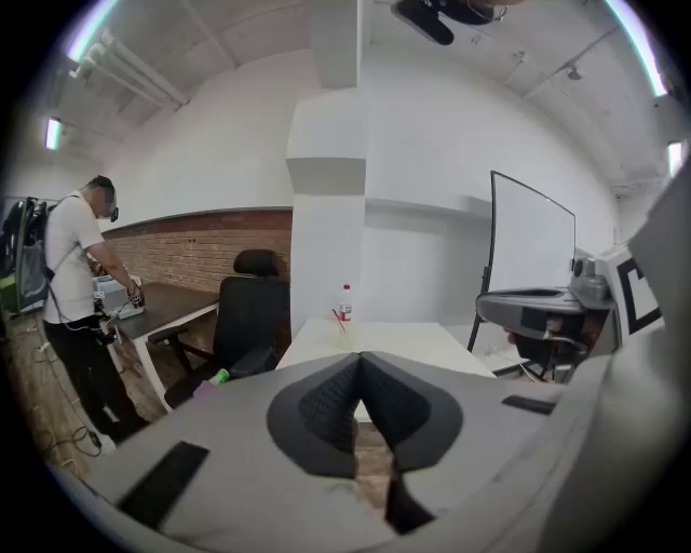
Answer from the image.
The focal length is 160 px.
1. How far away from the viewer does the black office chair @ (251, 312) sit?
0.90 m
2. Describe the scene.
A robot gripper with dark, textured fingers faces a white table in a room with white walls and a brick section. On the left, a person in a white shirt and dark pants works at a desk near an office chair. A whiteboard stands on the right, beside some equipment.
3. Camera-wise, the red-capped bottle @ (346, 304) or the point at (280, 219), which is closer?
the red-capped bottle @ (346, 304)
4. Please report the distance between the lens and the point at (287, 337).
1.14 m
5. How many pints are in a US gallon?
Eight pints
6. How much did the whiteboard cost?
I can't tell the whiteboard's price from the photo.
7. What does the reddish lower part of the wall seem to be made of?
Brick
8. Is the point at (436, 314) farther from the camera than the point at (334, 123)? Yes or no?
yes
